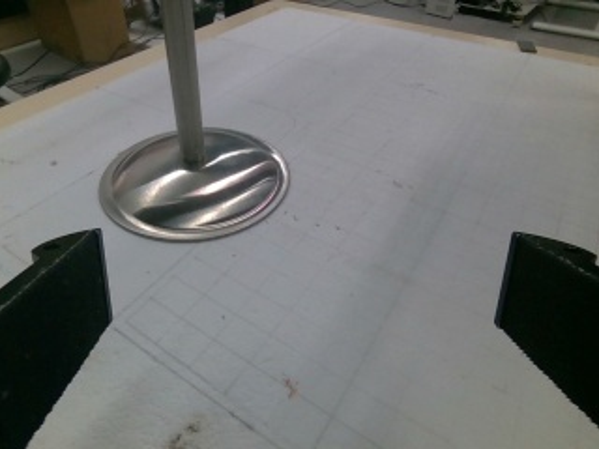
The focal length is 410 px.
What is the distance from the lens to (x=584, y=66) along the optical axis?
54.4cm

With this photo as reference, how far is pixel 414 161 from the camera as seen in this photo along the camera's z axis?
35.6cm

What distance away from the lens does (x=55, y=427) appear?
175 millimetres

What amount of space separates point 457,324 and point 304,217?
0.119m

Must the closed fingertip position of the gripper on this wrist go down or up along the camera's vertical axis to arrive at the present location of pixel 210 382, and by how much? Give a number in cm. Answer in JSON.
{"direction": "down", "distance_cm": 7.1}

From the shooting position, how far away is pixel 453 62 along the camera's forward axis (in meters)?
0.531

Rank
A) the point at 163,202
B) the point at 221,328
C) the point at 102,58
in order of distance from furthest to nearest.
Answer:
the point at 102,58 > the point at 163,202 > the point at 221,328

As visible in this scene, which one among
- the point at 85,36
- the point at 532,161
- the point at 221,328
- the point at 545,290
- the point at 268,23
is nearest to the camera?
the point at 545,290

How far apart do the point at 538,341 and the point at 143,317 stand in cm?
19.5

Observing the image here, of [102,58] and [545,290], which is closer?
[545,290]

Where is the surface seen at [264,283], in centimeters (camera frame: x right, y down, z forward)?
(-2.2, 3.6, 24.7)

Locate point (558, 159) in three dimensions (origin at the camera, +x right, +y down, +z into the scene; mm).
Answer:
(223, -56, 371)

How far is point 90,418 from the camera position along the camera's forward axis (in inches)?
7.10

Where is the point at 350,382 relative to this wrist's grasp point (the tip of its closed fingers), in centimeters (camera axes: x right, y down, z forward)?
(2.6, 7.1, 9.1)

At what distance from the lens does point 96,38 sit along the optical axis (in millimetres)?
1970

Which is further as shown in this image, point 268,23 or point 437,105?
point 268,23

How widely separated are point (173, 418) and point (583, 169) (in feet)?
1.222

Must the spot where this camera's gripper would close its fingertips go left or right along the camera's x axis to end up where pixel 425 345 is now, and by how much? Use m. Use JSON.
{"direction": "right", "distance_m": 0.068}

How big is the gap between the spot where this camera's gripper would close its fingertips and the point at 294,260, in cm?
14.9

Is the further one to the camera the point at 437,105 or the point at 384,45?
the point at 384,45

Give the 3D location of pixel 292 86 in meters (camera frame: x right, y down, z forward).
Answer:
(-0.008, -0.153, 0.454)

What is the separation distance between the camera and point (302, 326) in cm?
22.7

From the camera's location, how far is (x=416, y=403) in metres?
0.200

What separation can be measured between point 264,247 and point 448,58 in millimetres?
415

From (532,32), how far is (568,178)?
2902 millimetres

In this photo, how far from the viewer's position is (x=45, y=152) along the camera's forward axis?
1.100 feet

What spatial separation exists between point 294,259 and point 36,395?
0.204m
